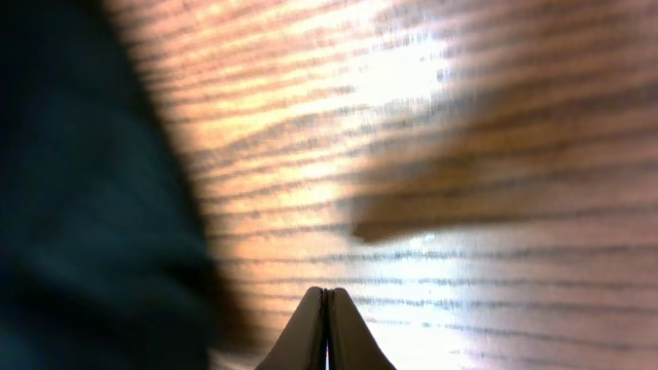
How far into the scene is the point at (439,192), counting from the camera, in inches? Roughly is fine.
around 4 inches
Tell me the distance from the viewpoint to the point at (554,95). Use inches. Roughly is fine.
around 3 inches
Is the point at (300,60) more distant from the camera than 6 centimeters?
yes
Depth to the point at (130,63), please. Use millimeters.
around 115 millimeters
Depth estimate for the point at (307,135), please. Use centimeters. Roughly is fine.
around 10 centimeters
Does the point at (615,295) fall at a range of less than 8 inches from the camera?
yes
